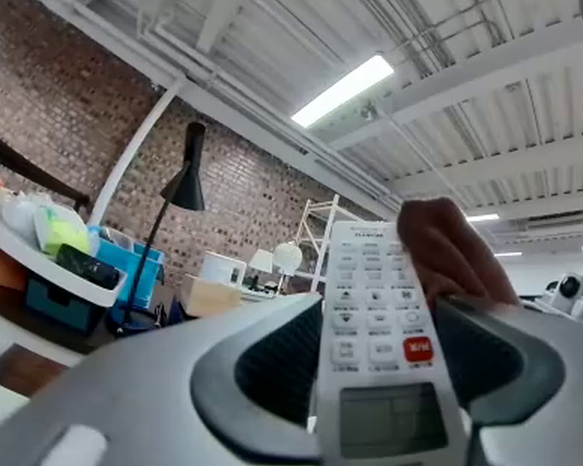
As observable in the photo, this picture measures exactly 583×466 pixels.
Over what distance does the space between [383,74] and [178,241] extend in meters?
2.446

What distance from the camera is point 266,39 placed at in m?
1.878

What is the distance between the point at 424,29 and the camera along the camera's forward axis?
1146 millimetres

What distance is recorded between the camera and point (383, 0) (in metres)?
1.079

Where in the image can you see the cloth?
(453, 254)

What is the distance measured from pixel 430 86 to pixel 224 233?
2.628m

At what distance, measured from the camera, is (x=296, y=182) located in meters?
3.123

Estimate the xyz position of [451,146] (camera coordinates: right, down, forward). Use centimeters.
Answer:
(202.5, -108.4, 228.7)

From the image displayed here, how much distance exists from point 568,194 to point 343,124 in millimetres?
3978

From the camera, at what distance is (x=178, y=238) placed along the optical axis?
8.039 feet

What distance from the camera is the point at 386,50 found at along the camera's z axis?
1.483 m

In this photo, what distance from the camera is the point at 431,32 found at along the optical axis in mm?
1136

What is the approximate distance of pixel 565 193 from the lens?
1.935 meters

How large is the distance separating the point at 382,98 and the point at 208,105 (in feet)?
6.668

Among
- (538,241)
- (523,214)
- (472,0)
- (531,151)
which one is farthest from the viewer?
(538,241)

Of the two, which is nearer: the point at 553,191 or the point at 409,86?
the point at 409,86

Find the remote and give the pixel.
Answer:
(379, 360)

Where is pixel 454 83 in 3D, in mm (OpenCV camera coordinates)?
(1287, -1232, 1279)

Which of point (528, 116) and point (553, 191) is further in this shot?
point (553, 191)
